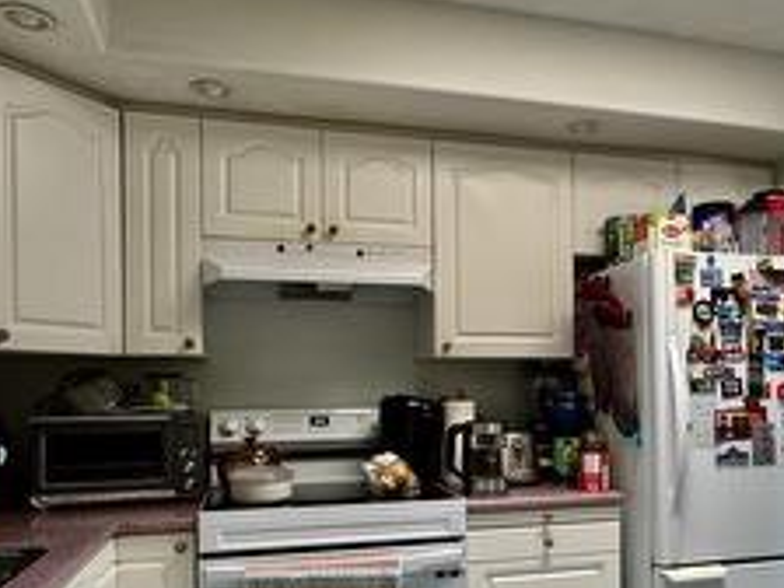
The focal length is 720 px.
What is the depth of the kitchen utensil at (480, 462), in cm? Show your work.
Edge pixels: (476, 420), (476, 494)
True span ≈ 24.1 cm
Span in the image = 494 - 420 = 74 px
Distance from the camera = focal length × true span / span in the image = 720 × 24.1 / 74 = 234.5 cm
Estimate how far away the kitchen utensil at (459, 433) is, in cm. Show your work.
Edge pixels: (460, 397), (460, 477)
True span ≈ 25.9 cm
Span in the image = 477 - 397 = 80 px
Distance from the camera = focal length × true span / span in the image = 720 × 25.9 / 80 = 233.1 cm
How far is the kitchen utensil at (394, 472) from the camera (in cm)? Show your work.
Edge pixels: (364, 478), (418, 478)
True span ≈ 16.6 cm
Span in the image = 418 - 364 = 54 px
Distance from the camera = focal length × true span / span in the image = 720 × 16.6 / 54 = 221.3 cm
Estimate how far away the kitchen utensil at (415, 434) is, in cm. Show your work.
Edge pixels: (422, 395), (422, 485)
True span ≈ 31.0 cm
Span in the image = 485 - 395 = 90 px
Distance from the camera = focal length × true span / span in the image = 720 × 31.0 / 90 = 248.0 cm
